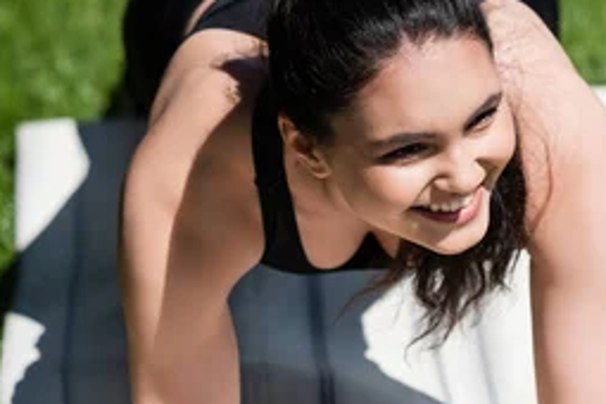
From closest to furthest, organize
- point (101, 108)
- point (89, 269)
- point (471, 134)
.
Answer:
point (471, 134), point (89, 269), point (101, 108)

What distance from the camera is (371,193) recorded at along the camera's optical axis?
585 centimetres

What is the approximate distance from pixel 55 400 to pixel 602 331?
1581mm

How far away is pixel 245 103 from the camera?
6366 millimetres

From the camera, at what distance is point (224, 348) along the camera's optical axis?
687cm

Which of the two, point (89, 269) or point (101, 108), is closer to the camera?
point (89, 269)

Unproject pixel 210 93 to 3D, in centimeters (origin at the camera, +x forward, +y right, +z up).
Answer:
(646, -15, 18)

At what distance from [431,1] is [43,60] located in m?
5.33

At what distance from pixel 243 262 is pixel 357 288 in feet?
5.55

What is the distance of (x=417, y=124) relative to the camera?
5.64 meters

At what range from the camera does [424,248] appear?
6547mm

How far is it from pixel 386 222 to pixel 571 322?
75 centimetres

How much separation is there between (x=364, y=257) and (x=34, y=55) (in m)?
4.12

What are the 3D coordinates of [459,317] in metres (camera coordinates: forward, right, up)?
(6.75, 0.27, -0.20)

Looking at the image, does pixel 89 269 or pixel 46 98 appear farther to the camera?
pixel 46 98

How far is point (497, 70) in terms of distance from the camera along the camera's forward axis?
19.8 ft

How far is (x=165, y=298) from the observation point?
668cm

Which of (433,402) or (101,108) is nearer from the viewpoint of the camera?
(433,402)

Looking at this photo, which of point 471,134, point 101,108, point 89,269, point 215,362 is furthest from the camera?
point 101,108

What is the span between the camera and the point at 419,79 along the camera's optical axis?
5.59 meters

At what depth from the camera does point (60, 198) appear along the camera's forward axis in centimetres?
933

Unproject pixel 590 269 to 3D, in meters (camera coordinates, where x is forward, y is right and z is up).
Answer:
(6.53, 0.48, -0.11)

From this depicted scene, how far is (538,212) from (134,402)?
2.87 ft
